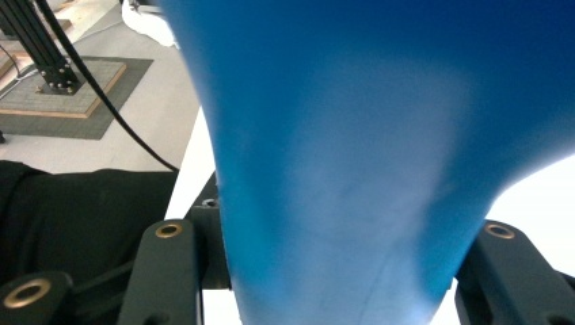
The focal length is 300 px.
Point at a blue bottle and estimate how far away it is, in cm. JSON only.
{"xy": [353, 136], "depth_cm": 4.5}
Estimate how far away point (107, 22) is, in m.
1.920
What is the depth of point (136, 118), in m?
1.301
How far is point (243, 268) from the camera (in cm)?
7.3
